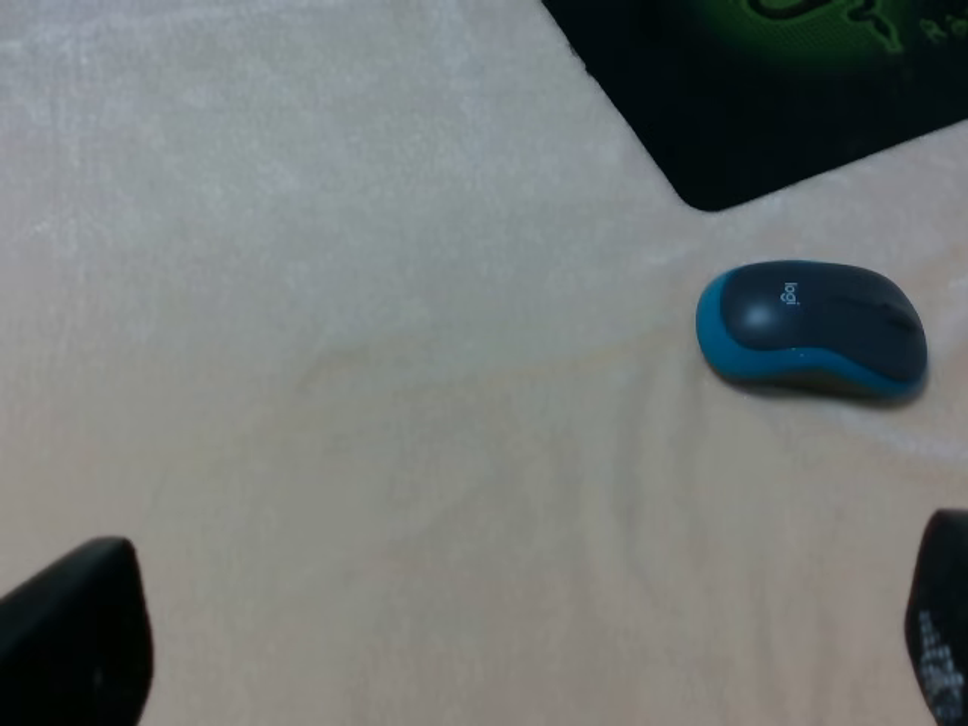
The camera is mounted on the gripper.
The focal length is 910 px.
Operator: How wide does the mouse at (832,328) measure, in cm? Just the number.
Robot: 5.4
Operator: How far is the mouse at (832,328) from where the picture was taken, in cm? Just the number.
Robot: 37.3
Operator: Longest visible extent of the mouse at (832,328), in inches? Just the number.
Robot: 3.7
